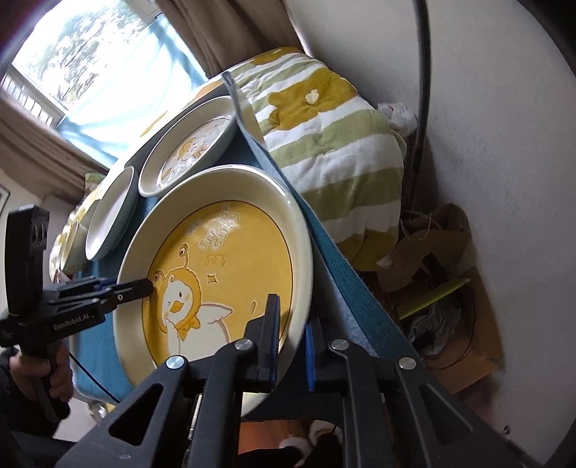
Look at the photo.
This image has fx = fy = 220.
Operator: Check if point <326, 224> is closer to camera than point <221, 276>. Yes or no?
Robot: no
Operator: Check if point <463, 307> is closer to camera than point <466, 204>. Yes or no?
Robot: no
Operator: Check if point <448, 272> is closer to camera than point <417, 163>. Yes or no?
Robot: no
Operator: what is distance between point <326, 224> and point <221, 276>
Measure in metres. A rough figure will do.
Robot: around 0.32 metres
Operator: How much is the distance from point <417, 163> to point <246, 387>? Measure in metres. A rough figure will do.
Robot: around 0.38 metres
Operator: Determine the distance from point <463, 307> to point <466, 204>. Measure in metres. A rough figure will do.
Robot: around 0.36 metres
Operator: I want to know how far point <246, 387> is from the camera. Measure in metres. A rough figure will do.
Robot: around 0.06 metres
